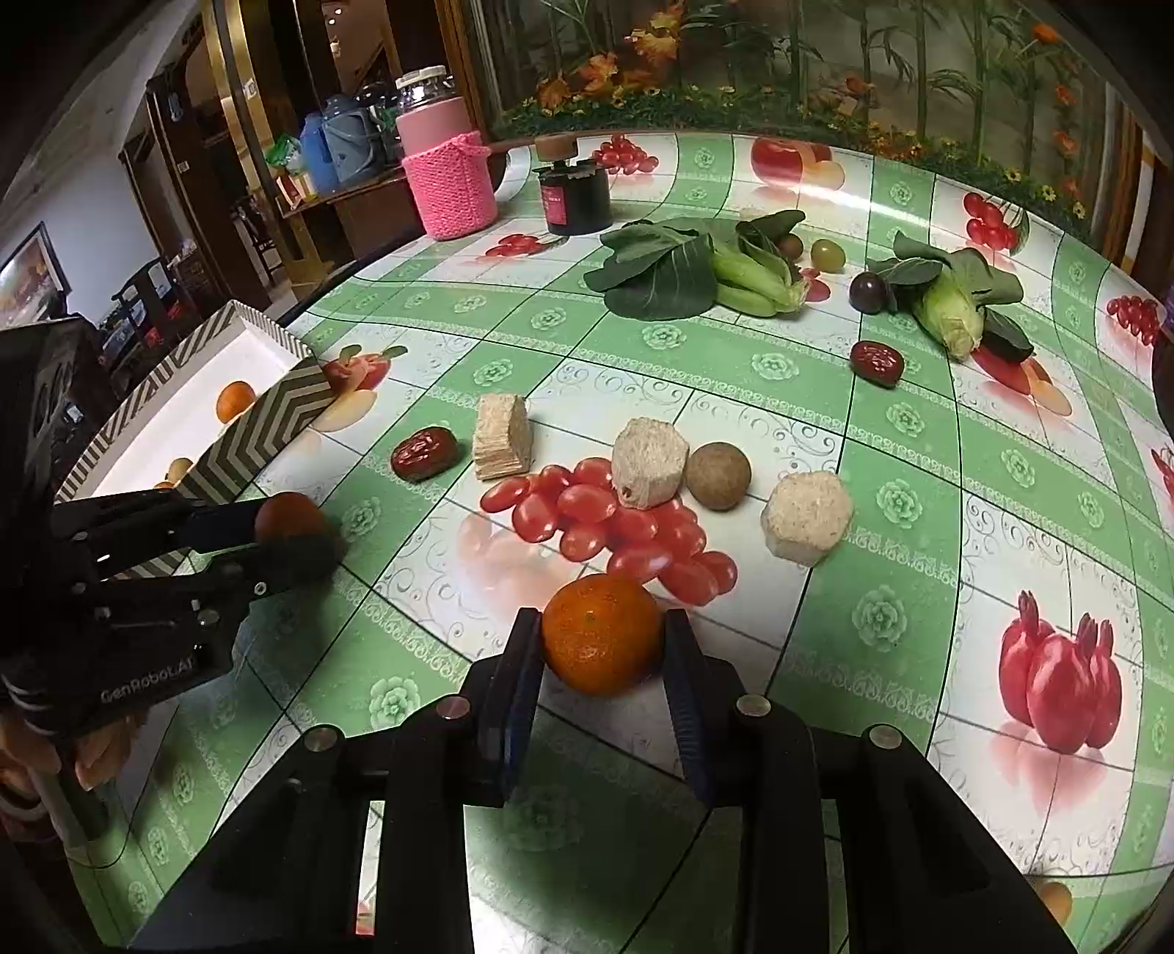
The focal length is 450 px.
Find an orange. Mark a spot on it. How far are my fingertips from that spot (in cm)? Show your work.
Where the fingertips would meet: pixel (602, 629), depth ≈ 12.9 cm
Orange: pixel (601, 624), depth ≈ 10.4 cm
Forward = object depth - fingertip depth = 10.4 - 12.9 = -2.5 cm
Right of the fingertips ≈ -0.1 cm
Down from the fingertips ≈ -0.9 cm
Total distance = √(forward² + right² + down²) = √((-2.5)² + (-0.1)² + (-0.9)²) = 2.7 cm
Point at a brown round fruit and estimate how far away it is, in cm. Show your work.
Position in the image: (719, 468)
Edges: (691, 454), (744, 496)
Span in the image = √((744 - 691)² + (496 - 454)²) = 68 px
True span ≈ 2.2 cm
Distance from the camera = focal length × true span / span in the image = 450 × 2.2 / 68 = 14.6 cm
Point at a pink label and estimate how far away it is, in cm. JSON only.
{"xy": [552, 194], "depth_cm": 30.4}
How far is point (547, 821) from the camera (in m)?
0.102
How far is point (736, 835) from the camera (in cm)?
9.3
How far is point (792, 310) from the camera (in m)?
0.212
